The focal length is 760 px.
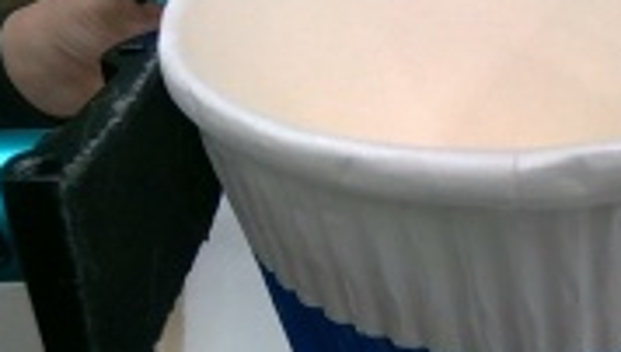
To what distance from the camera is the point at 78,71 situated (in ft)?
1.145

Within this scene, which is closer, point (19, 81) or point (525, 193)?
point (525, 193)

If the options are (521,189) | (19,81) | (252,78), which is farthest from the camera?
(19,81)

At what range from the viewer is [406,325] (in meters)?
0.069

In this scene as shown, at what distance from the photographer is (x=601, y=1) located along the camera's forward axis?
98mm

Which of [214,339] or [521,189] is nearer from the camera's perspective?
[521,189]

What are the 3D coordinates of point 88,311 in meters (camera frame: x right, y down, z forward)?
(-0.021, 0.013, 0.081)

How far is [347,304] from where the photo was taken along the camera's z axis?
7.3cm

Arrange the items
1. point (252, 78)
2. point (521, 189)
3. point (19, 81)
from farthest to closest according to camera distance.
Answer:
point (19, 81) > point (252, 78) > point (521, 189)

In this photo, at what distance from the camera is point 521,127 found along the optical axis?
11.4 centimetres

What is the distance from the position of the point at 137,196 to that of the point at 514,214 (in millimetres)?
45

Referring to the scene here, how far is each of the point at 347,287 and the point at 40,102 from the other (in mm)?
324

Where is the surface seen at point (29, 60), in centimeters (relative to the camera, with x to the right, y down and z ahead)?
(-12.2, -5.2, 35.6)

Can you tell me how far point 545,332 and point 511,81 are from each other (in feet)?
0.178

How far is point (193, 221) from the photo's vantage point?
0.328 feet

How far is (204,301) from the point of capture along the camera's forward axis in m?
0.415

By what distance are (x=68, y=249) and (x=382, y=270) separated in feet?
0.102

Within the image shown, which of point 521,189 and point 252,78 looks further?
point 252,78

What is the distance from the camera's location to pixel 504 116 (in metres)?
0.114

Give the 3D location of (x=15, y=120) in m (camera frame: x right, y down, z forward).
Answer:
(-0.134, -0.027, 0.377)

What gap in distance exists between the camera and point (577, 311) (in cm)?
6.2

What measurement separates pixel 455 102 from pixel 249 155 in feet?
0.177

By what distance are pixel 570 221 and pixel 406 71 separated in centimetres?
5.4
